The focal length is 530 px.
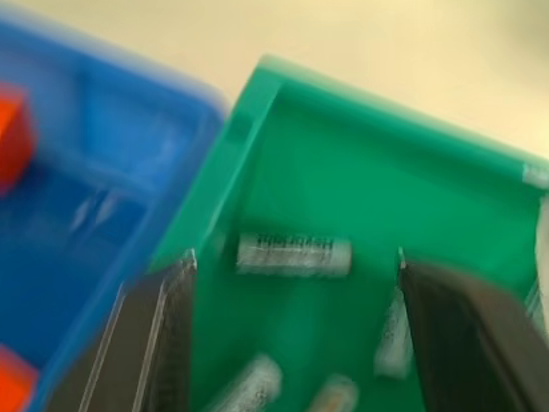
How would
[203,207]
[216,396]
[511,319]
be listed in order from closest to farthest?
[511,319] → [203,207] → [216,396]

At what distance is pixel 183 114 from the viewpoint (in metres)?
0.197

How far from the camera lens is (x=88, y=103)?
20.6 cm

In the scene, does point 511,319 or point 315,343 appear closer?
point 511,319

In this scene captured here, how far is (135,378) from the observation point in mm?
61

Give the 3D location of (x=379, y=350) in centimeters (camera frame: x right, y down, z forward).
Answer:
(4.2, 5.8, 21.4)

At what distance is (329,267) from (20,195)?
135 mm

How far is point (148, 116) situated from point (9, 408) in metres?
0.116

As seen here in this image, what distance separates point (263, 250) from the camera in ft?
0.713

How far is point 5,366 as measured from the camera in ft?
0.553

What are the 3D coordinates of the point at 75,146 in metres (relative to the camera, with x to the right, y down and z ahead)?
(-0.087, -0.026, 0.222)

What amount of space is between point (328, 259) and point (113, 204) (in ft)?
0.311

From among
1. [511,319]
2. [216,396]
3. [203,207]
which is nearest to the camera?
[511,319]

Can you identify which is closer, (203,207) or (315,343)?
(203,207)

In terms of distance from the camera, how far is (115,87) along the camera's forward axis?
0.198m

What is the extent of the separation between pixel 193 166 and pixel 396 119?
0.239 ft

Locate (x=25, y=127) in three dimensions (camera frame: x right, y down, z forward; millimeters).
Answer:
(-104, -33, 212)

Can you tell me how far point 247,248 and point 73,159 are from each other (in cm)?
8.7

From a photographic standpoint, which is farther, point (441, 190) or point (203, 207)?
point (441, 190)

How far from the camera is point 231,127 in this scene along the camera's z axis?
17.9cm

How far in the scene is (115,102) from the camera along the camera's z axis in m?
0.202

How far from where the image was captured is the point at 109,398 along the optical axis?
58mm
